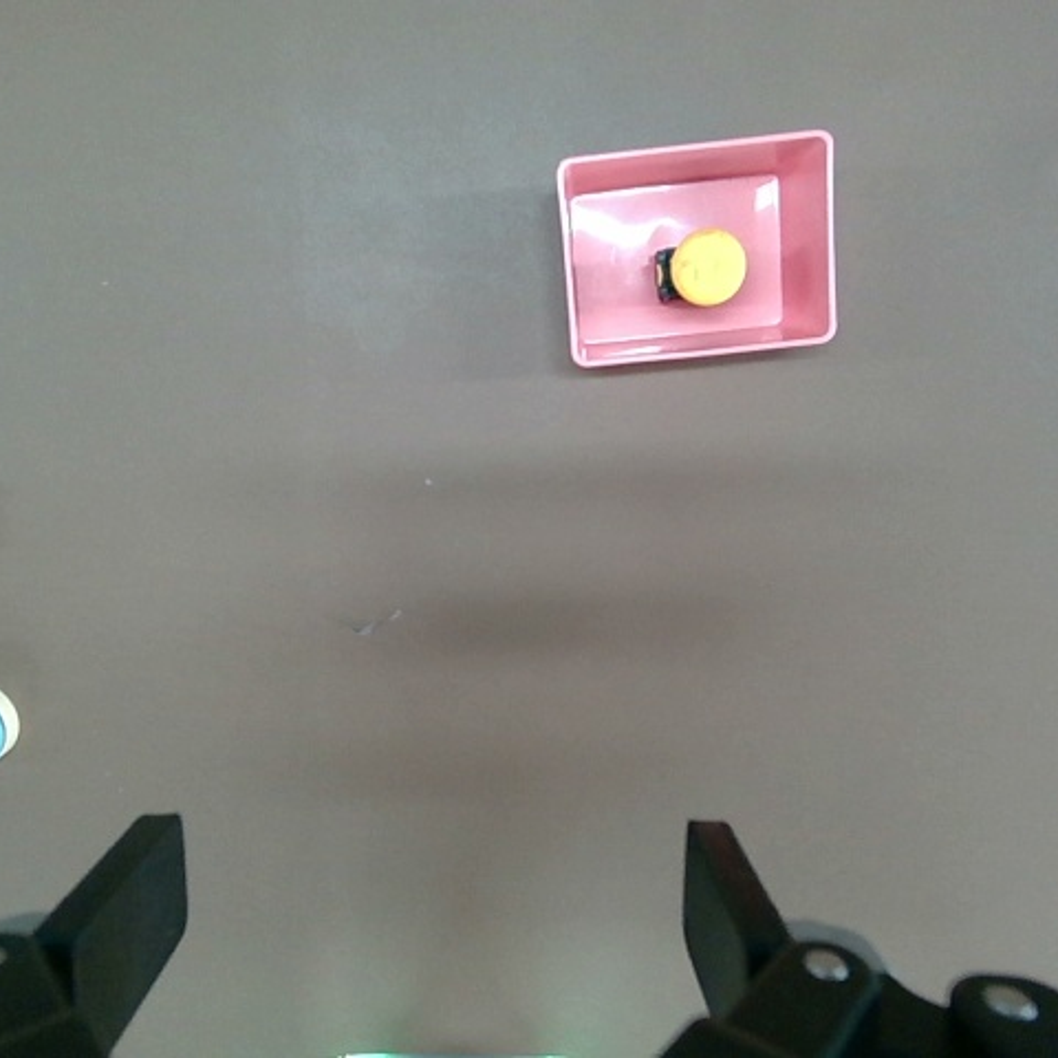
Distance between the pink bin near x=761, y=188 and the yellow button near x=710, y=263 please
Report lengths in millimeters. 105
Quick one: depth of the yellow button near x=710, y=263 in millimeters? 444
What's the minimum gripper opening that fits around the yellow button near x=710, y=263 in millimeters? 39
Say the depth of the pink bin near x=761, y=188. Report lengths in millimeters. 510
